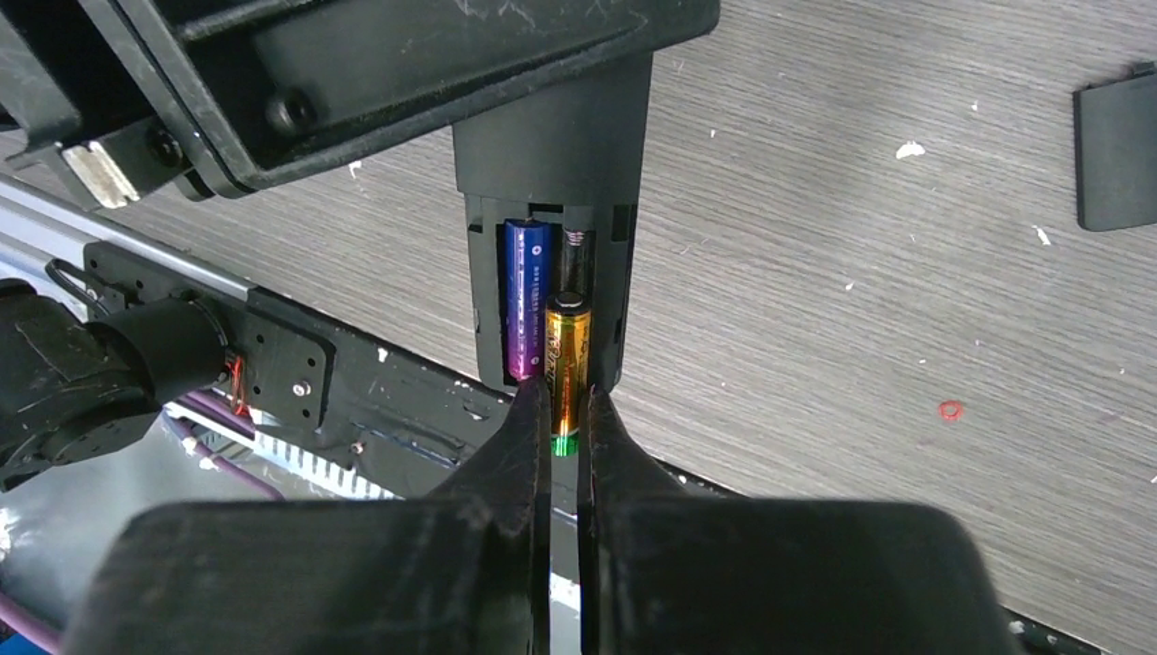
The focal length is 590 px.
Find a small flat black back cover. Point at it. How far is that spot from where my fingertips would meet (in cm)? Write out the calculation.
Where the fingertips would meet: at (569, 396), depth ≈ 14.9 cm
Small flat black back cover: at (1118, 150), depth ≈ 22.4 cm
Ahead = object depth − fingertip depth = 22.4 − 14.9 = 7.5 cm
Right of the fingertips ≈ 20.8 cm
Down from the fingertips ≈ -8.5 cm
Distance = √(ahead² + right² + down²) = √(7.5² + 20.8² + (-8.5)²) = 23.7 cm
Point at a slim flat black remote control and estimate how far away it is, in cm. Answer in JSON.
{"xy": [551, 150], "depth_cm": 11.4}
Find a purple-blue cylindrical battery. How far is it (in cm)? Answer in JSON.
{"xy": [525, 300], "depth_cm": 13.5}
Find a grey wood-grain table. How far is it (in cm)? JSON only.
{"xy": [846, 246], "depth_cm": 26.8}
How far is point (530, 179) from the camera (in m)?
0.117
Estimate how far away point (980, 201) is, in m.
0.247
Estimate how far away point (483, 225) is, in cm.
12.7
